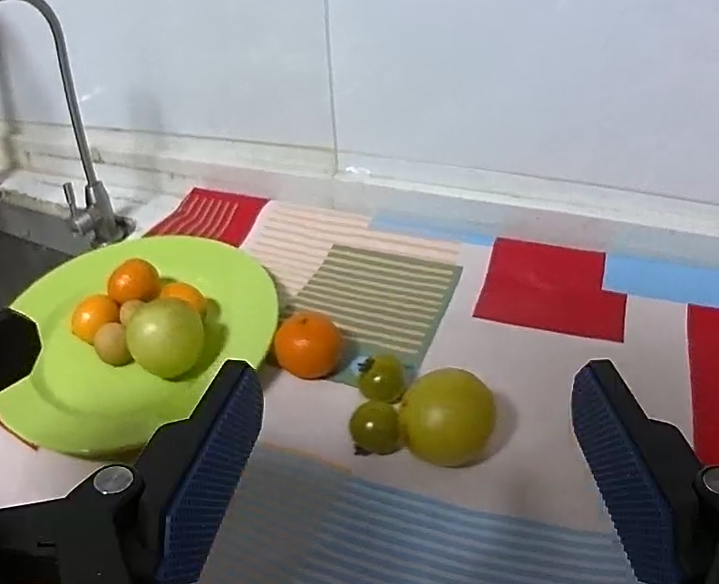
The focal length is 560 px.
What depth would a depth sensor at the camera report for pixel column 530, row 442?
About 29.0 cm
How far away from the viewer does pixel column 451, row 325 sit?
About 37.3 cm
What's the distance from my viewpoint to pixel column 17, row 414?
About 29.7 cm
